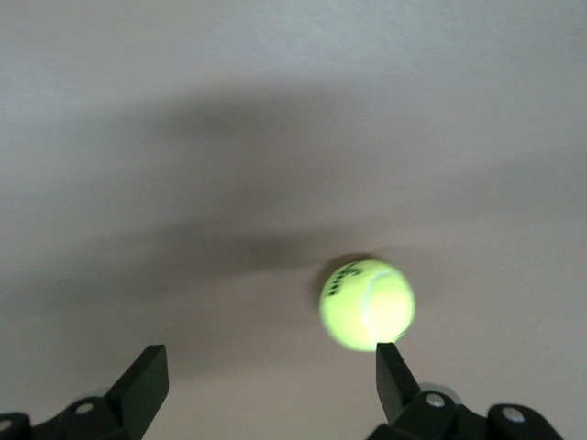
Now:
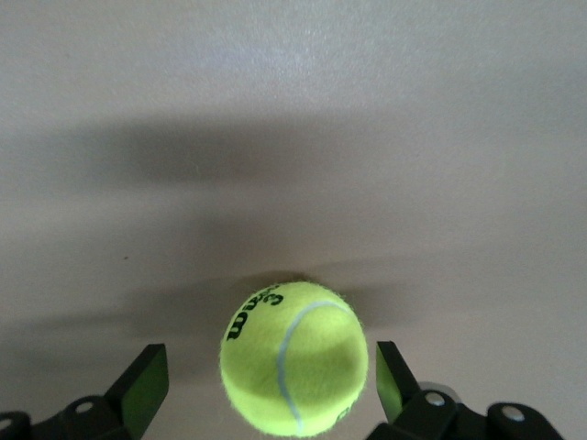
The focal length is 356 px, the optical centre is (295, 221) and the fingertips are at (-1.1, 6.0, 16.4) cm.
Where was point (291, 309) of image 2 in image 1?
[366, 277]
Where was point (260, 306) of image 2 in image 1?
[346, 276]
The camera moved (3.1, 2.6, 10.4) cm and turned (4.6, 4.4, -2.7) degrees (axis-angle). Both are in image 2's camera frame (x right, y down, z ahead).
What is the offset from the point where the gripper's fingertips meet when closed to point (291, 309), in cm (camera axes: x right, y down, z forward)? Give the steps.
Same point in image 1: (366, 277)
Lens distortion: small
Corrected for the turn = (366, 277) rotated by (-4.6, -4.4, 2.7) degrees = (335, 309)
Parallax in x = 335 - 291 = 44 px
Pixels from centre = 335 - 295 = 40 px
Depth = (focal length * move right - pixels from centre * move ahead) / parallax = (356 * 3.1 - 40 * 10.4) / 44 = (1103.6 - 416) / 44 = 687.6 / 44 = 15.6 cm
Right of the camera = (x - centre x) * depth / focal length = (291 - 295) * 15.6 / 356 = -0.2 cm
Down from the camera = (y - centre y) * depth / focal length = (309 - 221) * 15.6 / 356 = 3.9 cm
Offset = (right, down, depth) - fingertips = (-0.2, 3.9, 15.6) - (-1.1, 6.0, 16.4) = (0.9, -2.1, -0.8) cm
Would closing now pinch that exact spot? no
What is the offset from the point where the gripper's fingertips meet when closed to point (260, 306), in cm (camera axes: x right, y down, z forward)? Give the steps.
Same point in image 1: (346, 276)
Lens distortion: small
Corrected for the turn = (346, 276) rotated by (-4.6, -4.4, 2.7) degrees = (316, 307)
Parallax in x = 316 - 260 = 56 px
Pixels from centre = 316 - 295 = 21 px
Depth = (focal length * move right - pixels from centre * move ahead) / parallax = (356 * 3.1 - 21 * 10.4) / 56 = (1103.6 - 218.4) / 56 = 885.2 / 56 = 15.8 cm
Right of the camera = (x - centre x) * depth / focal length = (260 - 295) * 15.8 / 356 = -1.6 cm
Down from the camera = (y - centre y) * depth / focal length = (306 - 221) * 15.8 / 356 = 3.8 cm
Offset = (right, down, depth) - fingertips = (-1.6, 3.8, 15.8) - (-1.1, 6.0, 16.4) = (-0.5, -2.2, -0.6) cm
Would closing now pinch that exact spot? no
